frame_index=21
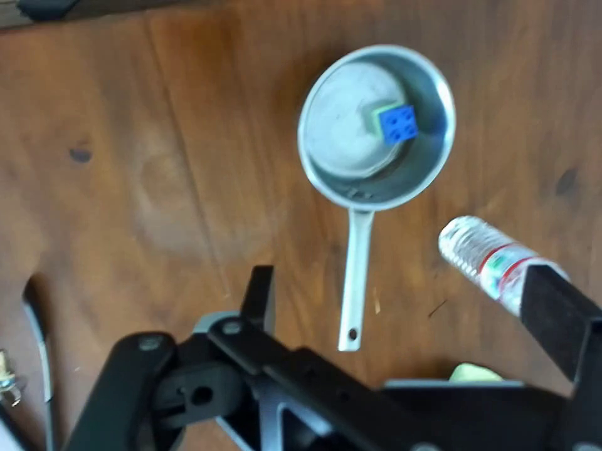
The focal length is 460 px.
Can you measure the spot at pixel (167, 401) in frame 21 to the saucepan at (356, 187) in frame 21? The vector from the spot at pixel (167, 401) in frame 21 to the saucepan at (356, 187) in frame 21 has a length of 416 mm.
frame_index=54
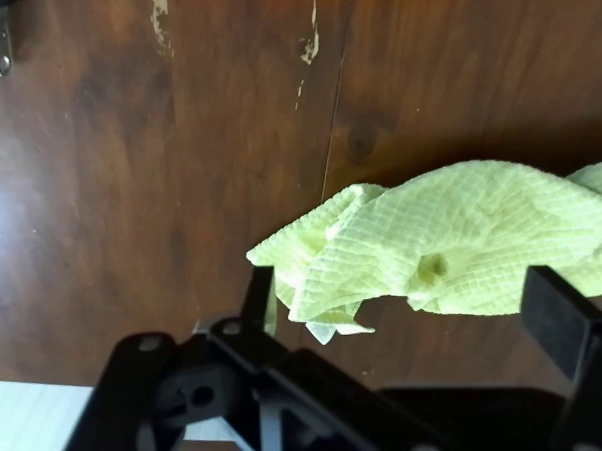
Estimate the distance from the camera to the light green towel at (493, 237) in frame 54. The estimated depth of the light green towel at (493, 237) in frame 54 from the camera is 415 mm.
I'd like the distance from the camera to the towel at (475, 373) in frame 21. Seen from the camera, the towel at (475, 373) in frame 21 lies at a depth of 665 mm.
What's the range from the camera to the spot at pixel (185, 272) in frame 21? The estimated depth of the spot at pixel (185, 272) in frame 21 from the camera is 525 mm.
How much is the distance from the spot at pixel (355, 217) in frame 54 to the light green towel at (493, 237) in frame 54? The distance from the spot at pixel (355, 217) in frame 54 to the light green towel at (493, 237) in frame 54 is 134 mm.
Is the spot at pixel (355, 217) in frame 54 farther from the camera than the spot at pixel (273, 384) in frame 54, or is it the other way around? Given the spot at pixel (355, 217) in frame 54 and the spot at pixel (273, 384) in frame 54, the farther one from the lens is the spot at pixel (355, 217) in frame 54.
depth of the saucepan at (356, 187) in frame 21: Judging by eye, the saucepan at (356, 187) in frame 21 is 502 mm from the camera.
